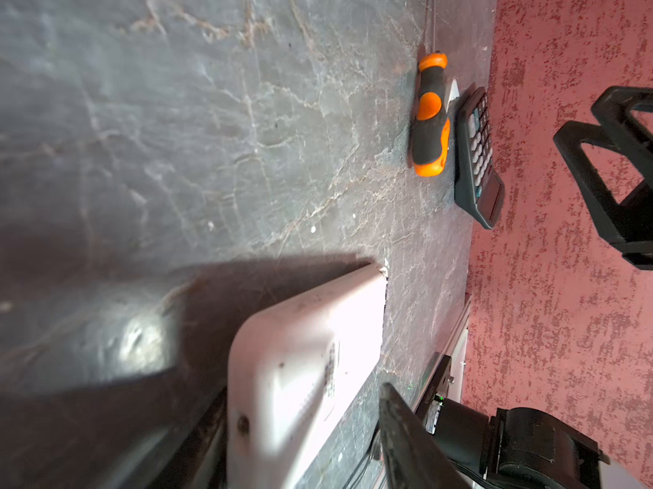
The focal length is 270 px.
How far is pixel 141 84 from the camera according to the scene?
2.53 inches

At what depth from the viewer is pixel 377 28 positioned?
0.509 feet

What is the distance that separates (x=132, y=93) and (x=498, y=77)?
620 mm

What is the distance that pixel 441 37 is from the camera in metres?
0.25

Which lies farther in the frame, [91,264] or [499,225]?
[499,225]

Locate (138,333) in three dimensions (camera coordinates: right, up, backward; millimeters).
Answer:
(-51, -22, -71)

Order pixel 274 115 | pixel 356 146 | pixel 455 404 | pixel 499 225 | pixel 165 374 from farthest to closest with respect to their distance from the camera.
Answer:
pixel 499 225
pixel 455 404
pixel 356 146
pixel 274 115
pixel 165 374

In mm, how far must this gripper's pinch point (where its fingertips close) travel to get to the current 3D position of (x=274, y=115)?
96

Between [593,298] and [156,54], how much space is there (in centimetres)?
67.3

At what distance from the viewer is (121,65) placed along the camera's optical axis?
2.38 inches

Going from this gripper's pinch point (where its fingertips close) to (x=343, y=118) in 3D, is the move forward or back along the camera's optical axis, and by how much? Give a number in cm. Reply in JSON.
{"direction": "forward", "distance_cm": 4.4}

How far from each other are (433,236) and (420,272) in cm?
4.7

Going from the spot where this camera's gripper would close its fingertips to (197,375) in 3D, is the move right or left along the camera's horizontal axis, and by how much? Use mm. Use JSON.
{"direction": "left", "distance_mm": 35}

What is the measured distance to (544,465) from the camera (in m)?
0.28

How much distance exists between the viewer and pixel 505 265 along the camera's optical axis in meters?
0.56

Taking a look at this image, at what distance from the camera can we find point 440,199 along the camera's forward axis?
1.023ft

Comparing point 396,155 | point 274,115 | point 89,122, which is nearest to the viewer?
point 89,122

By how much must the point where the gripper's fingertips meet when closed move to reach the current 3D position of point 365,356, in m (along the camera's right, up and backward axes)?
(0.027, -0.005, -0.053)

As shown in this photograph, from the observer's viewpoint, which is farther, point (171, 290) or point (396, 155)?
point (396, 155)

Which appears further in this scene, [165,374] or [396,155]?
[396,155]

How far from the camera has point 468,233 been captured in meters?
0.50

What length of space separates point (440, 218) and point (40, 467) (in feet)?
1.12

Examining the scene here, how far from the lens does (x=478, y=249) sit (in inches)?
23.06

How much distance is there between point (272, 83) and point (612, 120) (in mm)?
185

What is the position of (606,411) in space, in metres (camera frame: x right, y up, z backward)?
(0.494, -0.278, -0.526)

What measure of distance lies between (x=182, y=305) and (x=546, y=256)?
626mm

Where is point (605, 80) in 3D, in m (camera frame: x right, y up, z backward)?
(0.417, 0.230, -0.442)
